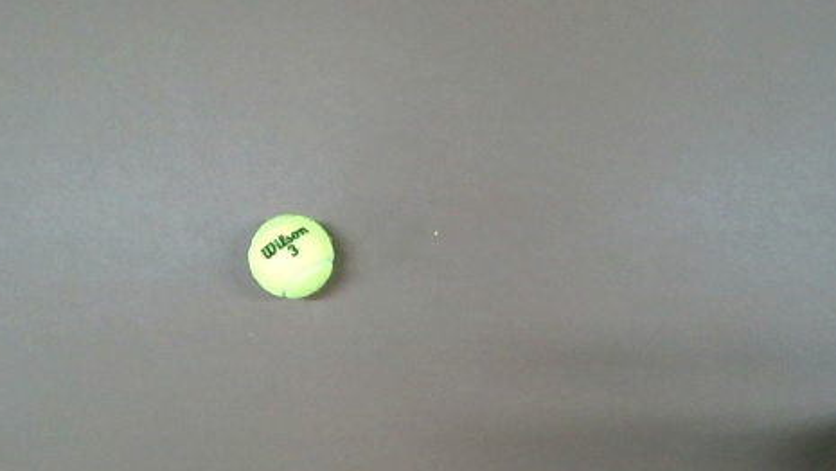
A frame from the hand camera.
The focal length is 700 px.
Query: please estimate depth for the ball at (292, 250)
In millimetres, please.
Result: 548 mm
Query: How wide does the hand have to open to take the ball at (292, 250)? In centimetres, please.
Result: 6.7 cm
